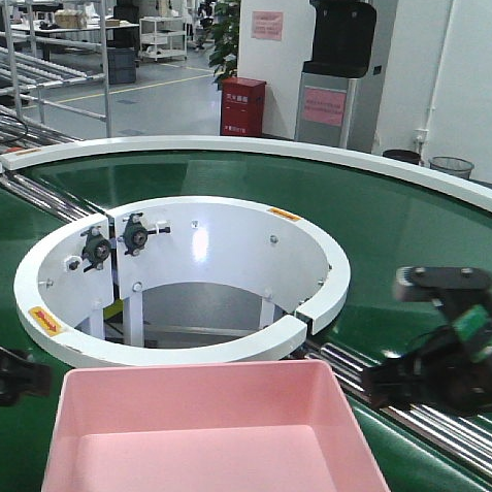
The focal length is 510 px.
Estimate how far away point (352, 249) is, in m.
1.111
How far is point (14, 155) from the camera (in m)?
1.599
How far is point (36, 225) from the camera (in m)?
1.197
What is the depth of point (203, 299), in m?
2.317
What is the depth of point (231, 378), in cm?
62.6
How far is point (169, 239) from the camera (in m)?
1.267
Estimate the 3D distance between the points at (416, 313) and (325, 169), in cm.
78.7
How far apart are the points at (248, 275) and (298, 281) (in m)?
0.165
